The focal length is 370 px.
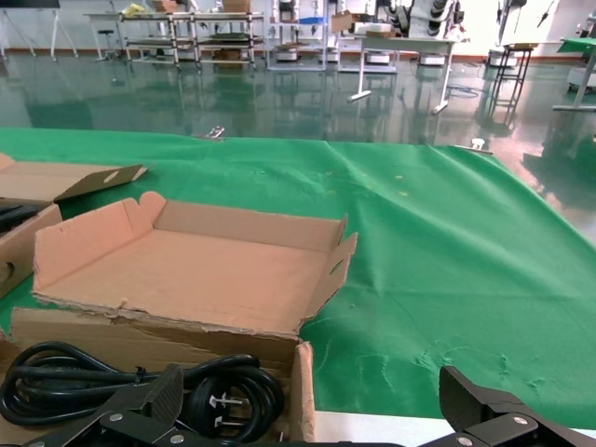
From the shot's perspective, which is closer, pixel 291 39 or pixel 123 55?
pixel 291 39

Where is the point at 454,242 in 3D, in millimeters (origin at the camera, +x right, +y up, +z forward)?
(181, -20, 424)

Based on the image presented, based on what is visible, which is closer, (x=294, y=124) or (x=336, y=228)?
(x=336, y=228)

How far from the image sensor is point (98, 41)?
4.87 m

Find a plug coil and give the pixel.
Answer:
(139, 379)

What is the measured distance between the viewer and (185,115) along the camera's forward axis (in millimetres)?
3043

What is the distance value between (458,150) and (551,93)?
378.3 cm

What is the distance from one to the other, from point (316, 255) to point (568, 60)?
17.627 feet

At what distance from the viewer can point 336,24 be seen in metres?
3.08

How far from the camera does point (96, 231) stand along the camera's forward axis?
1.223 ft

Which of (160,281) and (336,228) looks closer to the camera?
(160,281)

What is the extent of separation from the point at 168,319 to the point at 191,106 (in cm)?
329.7

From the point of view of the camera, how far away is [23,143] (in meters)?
0.71

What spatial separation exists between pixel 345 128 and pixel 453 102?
1219mm

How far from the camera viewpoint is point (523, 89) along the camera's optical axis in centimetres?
363.8

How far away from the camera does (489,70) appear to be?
4218 mm

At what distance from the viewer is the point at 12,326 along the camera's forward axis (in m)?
0.29

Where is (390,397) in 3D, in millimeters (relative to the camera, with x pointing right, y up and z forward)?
(66, -126, 265)
